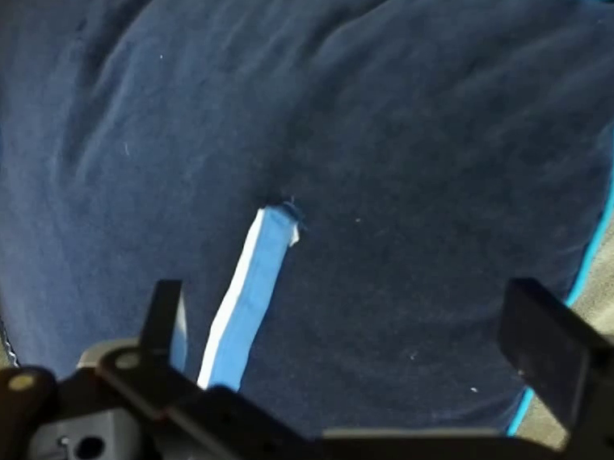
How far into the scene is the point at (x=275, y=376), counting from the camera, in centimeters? ~24.4 centimeters.
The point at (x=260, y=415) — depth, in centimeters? ~9.2 centimeters.
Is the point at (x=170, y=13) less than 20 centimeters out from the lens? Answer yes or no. No.
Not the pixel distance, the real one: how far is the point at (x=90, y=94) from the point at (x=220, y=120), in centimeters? ~8.3 centimeters.
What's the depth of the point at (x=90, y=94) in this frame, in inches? ~11.1 inches.
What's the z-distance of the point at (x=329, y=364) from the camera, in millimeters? ~236 millimeters.
